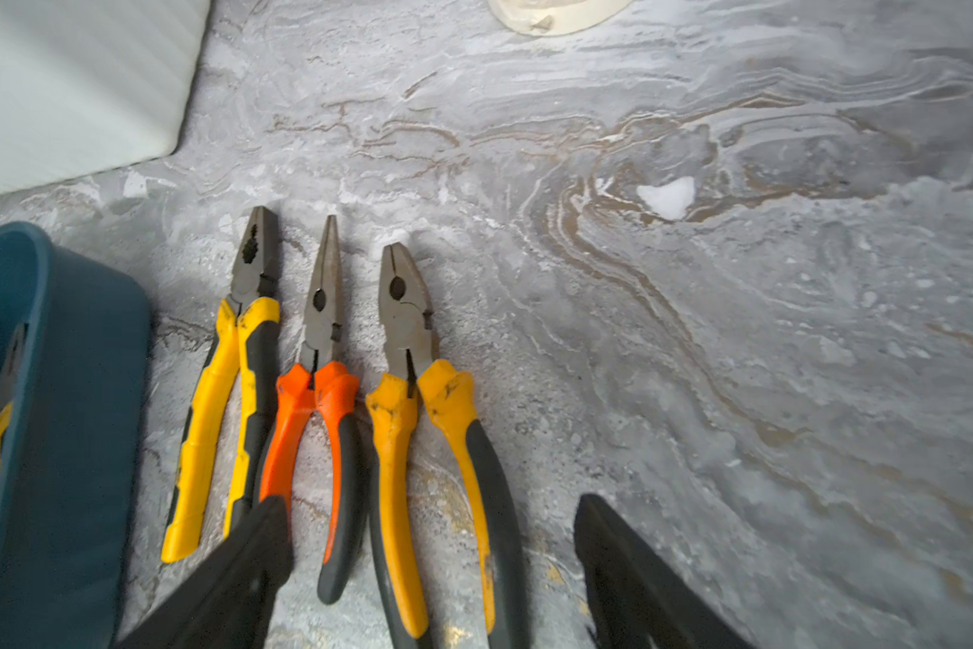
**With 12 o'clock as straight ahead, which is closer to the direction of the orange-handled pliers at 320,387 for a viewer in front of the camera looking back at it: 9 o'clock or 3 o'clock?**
3 o'clock

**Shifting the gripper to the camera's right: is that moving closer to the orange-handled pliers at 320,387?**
no

